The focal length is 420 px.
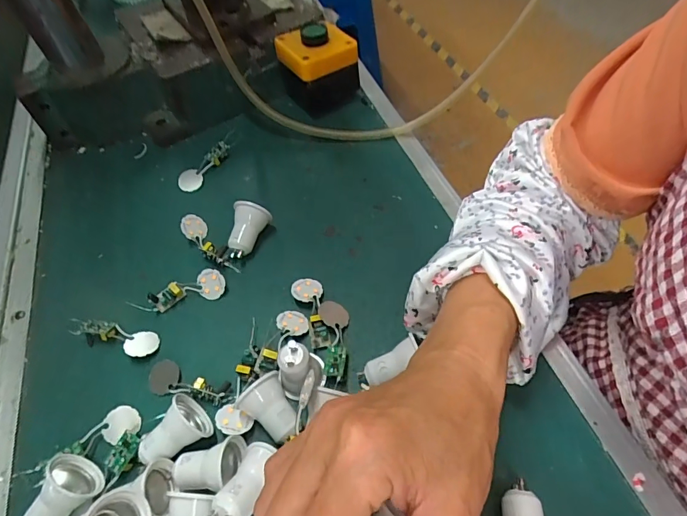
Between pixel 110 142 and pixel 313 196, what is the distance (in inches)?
10.03

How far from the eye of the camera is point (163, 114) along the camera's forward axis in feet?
1.53

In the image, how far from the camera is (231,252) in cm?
36.0

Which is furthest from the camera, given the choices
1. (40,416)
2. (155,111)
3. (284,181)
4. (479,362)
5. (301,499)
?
(155,111)

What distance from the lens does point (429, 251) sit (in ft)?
1.17

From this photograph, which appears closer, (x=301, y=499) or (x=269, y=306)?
(x=301, y=499)

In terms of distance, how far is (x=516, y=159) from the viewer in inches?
11.93

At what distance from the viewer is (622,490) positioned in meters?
0.24

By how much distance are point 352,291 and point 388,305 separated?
3.3 cm

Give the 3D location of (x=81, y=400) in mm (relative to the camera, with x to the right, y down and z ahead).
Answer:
(-189, 103, 304)

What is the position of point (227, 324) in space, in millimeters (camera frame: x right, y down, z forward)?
(-90, 52, 328)

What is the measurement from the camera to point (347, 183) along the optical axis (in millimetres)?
411

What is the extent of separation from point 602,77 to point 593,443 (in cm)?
22.5

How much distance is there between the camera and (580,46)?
0.46 m

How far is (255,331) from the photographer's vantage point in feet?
1.05

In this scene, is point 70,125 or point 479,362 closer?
point 479,362

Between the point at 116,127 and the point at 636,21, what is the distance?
1.935 ft

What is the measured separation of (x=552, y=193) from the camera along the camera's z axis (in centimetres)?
27.7

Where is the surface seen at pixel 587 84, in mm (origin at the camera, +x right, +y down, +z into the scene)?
(152, -108, 263)

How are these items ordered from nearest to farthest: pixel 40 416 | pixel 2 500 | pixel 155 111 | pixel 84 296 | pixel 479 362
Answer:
pixel 479 362, pixel 2 500, pixel 40 416, pixel 84 296, pixel 155 111

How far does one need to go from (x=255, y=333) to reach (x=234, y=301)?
0.04 m

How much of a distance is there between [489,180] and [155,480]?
0.31 m

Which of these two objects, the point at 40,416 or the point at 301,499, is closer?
the point at 301,499
